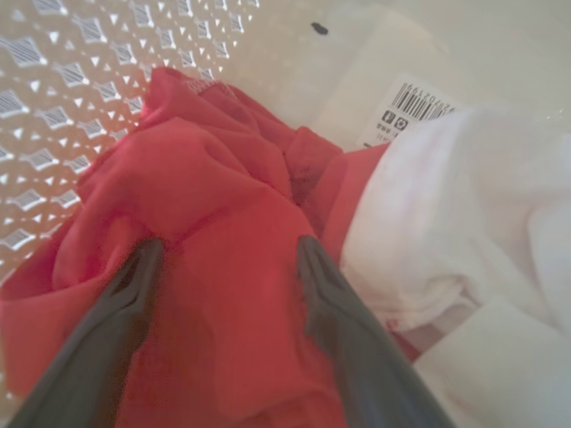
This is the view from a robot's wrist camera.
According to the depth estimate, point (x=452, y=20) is 156 millimetres from the camera.
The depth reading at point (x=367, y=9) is 157 millimetres.
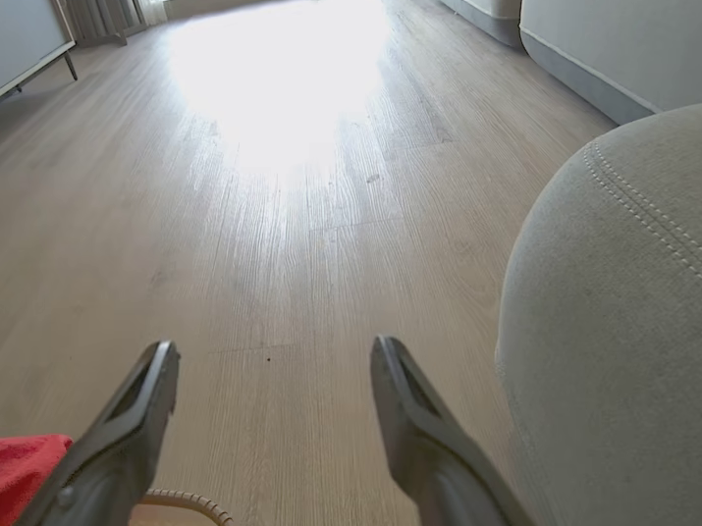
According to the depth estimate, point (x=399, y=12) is 2169 millimetres from the camera.
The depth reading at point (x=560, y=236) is 367 millimetres.
